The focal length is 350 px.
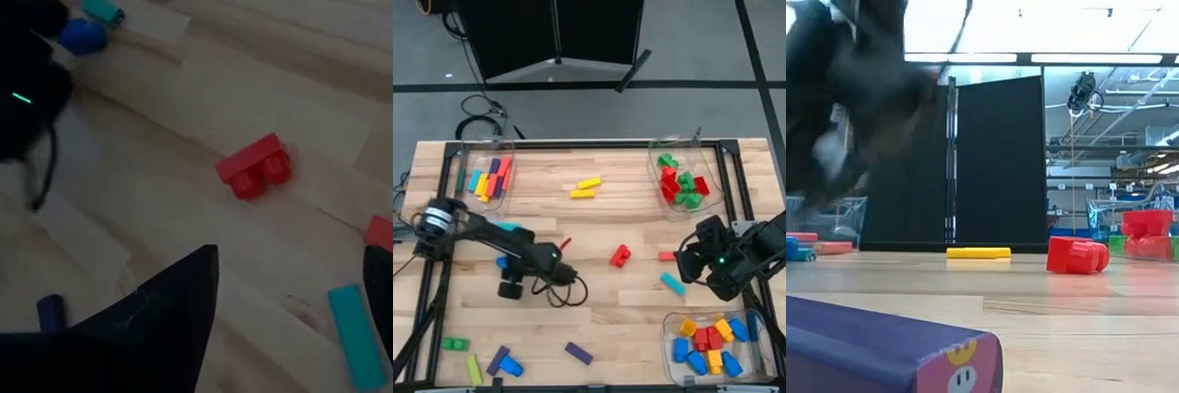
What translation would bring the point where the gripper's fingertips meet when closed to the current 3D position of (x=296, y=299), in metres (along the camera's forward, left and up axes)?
(0.194, -0.057, -0.071)

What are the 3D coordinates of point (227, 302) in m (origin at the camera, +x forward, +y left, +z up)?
(0.333, -0.030, -0.099)

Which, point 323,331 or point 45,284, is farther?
point 45,284

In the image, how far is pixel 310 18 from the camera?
0.36 meters

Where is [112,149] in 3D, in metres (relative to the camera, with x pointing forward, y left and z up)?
(0.458, 0.099, 0.058)

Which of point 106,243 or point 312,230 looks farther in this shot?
point 106,243

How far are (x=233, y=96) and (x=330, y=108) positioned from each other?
0.352 feet

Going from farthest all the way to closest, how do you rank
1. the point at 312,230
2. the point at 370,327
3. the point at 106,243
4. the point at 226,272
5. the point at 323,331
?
the point at 106,243 > the point at 226,272 > the point at 312,230 > the point at 323,331 > the point at 370,327

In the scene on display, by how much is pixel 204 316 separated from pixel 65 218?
0.41 metres

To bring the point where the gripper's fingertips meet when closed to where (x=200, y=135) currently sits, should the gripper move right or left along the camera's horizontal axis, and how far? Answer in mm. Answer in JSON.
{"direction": "left", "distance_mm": 25}

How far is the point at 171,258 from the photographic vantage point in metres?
0.38

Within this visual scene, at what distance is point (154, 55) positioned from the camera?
1.517ft

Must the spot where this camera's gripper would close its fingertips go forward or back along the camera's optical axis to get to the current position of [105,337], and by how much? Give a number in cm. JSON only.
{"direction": "back", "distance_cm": 5.5}

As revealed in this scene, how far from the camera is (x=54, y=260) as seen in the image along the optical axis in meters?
0.46

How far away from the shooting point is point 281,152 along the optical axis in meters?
0.31

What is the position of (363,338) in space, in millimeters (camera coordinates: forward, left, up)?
(253, -126, -109)

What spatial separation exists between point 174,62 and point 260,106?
0.14m

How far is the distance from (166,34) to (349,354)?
0.41 meters

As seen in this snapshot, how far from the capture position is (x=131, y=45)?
1.601ft

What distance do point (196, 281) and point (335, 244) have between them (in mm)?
244

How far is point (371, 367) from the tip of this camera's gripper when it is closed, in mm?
203

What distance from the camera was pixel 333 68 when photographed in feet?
1.09

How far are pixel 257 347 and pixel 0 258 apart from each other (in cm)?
37.1

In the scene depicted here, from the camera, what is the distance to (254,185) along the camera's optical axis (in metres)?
0.33

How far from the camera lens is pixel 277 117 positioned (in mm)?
352

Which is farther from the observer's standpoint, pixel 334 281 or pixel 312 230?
pixel 312 230

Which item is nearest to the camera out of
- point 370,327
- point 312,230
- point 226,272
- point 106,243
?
point 370,327
